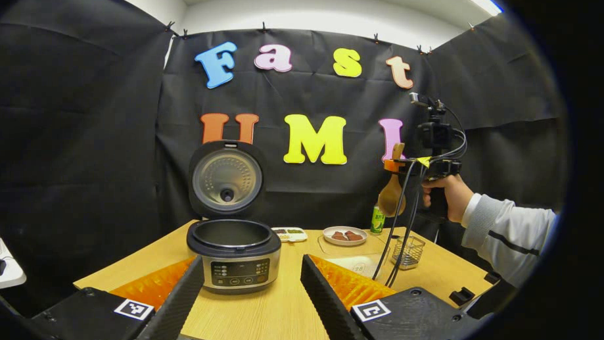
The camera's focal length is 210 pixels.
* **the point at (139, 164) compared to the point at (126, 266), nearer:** The point at (126, 266)
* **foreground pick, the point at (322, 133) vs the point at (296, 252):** The point at (296, 252)
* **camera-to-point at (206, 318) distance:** 27.9 cm
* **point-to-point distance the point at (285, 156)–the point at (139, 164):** 77.3 cm
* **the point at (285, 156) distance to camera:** 107.1 cm
